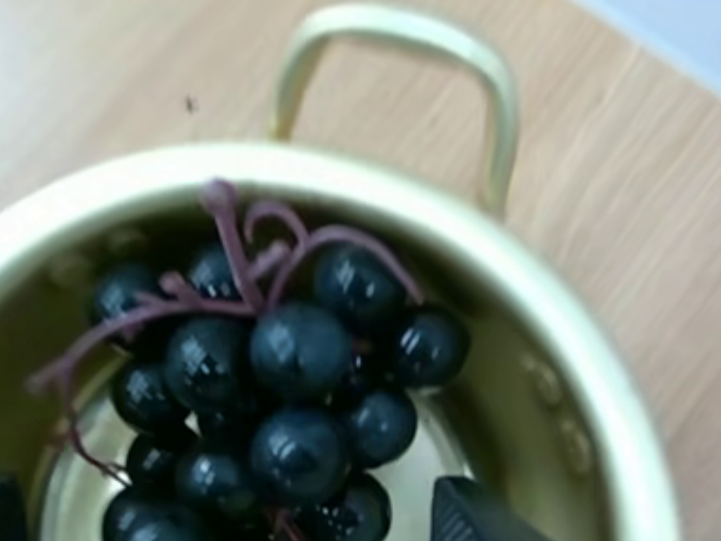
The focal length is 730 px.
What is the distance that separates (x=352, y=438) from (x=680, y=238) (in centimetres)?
16.1

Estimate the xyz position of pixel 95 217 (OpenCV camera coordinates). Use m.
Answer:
(-0.063, -0.012, 0.170)

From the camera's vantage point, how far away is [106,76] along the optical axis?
0.28m

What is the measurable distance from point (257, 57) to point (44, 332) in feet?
0.49

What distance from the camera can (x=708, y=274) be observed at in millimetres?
257

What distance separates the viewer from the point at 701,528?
0.740 ft

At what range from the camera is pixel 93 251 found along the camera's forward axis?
0.570 ft

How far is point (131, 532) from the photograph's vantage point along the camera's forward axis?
0.468ft

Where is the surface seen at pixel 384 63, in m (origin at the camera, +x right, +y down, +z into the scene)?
(0.009, -0.079, 0.284)

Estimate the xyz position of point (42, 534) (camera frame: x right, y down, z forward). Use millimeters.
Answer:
(-89, 74, 195)

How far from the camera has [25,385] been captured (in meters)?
0.18

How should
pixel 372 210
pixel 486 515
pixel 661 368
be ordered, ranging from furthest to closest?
pixel 661 368 → pixel 372 210 → pixel 486 515

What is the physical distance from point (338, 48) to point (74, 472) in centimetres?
18.1

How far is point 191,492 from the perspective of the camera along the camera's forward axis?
0.15 metres

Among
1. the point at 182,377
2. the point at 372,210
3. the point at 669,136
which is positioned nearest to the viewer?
the point at 182,377

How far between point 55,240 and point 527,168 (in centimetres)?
16.8

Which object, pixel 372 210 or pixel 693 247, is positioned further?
pixel 693 247

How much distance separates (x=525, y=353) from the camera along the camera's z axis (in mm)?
171

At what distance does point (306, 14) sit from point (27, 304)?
172 mm

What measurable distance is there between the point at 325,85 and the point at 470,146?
0.06 metres

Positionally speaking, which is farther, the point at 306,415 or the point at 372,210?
the point at 372,210

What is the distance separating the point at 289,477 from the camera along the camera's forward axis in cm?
14.4

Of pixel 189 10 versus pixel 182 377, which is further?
pixel 189 10
